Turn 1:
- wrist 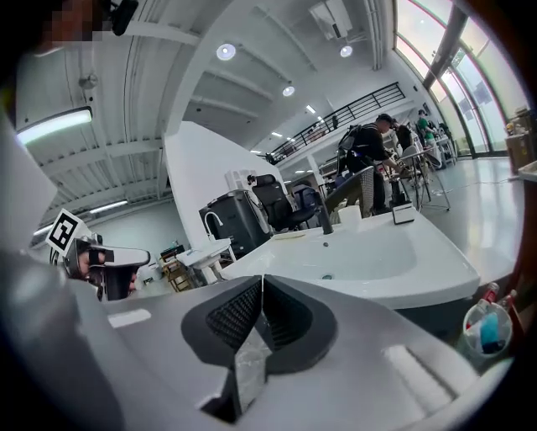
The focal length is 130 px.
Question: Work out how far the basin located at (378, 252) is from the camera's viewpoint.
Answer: Approx. 0.25 m.

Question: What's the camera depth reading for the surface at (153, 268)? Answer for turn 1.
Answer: Approx. 3.23 m.

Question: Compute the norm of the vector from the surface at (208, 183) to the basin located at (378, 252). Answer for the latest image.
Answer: Approx. 3.13 m.

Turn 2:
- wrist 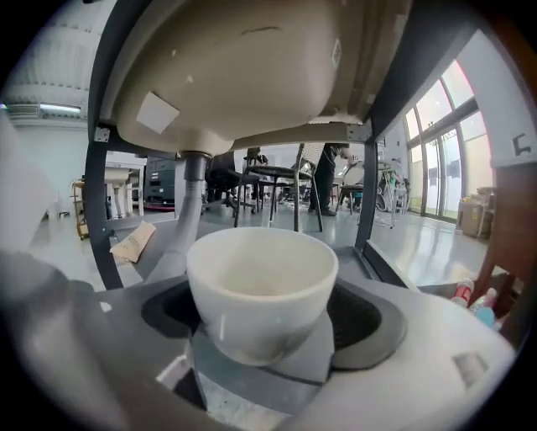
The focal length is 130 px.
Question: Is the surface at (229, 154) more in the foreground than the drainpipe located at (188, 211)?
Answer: No.

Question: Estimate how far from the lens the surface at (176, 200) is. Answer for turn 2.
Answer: Approx. 0.46 m.

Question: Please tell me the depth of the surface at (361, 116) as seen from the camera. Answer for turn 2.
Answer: Approx. 0.22 m.

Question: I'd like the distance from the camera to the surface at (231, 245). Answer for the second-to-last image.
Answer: Approx. 1.75 m.

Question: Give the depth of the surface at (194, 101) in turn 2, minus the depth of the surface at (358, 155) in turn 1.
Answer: -1.30 m.

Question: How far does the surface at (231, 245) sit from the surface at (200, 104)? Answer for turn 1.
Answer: Approx. 5.93 m.

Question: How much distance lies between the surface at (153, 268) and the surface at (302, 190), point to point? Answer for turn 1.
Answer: Approx. 5.02 m.

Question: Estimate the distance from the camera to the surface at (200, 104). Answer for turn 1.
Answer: Approx. 4.03 m.

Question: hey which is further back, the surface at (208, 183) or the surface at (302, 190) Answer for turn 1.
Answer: The surface at (208, 183).

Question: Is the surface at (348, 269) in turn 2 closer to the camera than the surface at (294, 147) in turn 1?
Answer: Yes.

